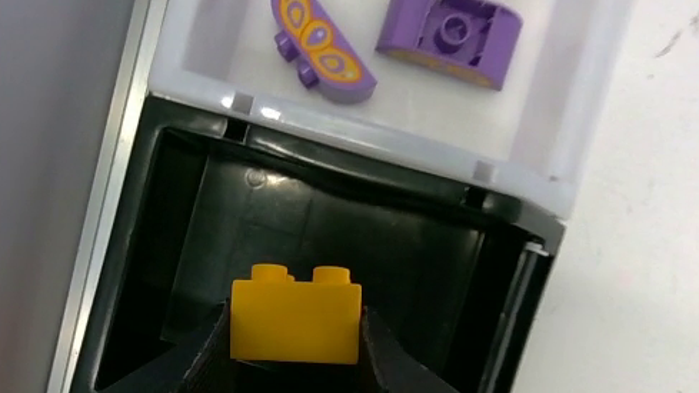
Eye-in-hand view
gripper pushed 10 centimeters where it points... still short of the purple lego @ 308,39? (yes/no) -> Yes.
How far is the yellow brick from where the picture was taken in centimeters? Use a full sentence. -> The distance between the lens and the yellow brick is 14 centimeters.
